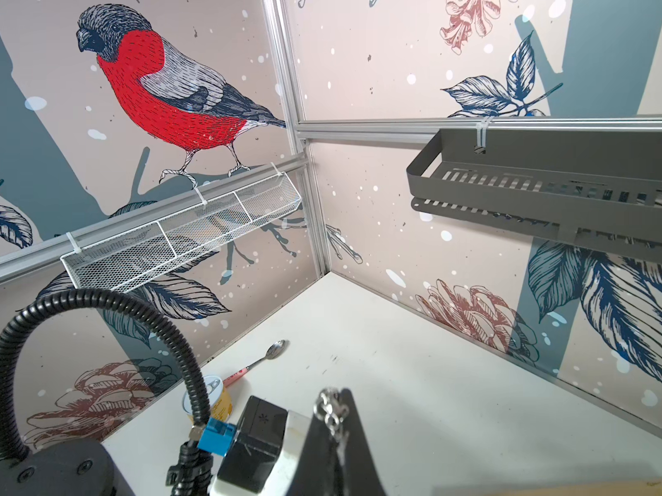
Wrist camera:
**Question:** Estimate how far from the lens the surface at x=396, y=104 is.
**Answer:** 54.0 cm

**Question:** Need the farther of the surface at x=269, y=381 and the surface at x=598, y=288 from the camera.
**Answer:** The surface at x=269, y=381

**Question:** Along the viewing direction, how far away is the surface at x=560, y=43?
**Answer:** 35.6 cm

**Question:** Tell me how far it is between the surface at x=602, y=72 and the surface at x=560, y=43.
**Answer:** 6.2 cm

